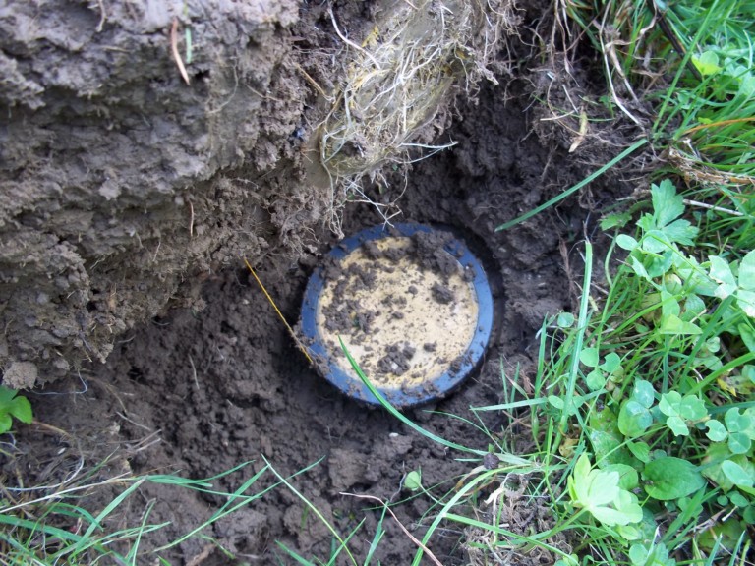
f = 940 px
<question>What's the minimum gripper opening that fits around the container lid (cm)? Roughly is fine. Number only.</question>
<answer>11</answer>
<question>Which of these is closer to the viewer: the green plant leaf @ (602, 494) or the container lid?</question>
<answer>green plant leaf</answer>
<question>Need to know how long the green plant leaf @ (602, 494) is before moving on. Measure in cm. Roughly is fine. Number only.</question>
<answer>4</answer>
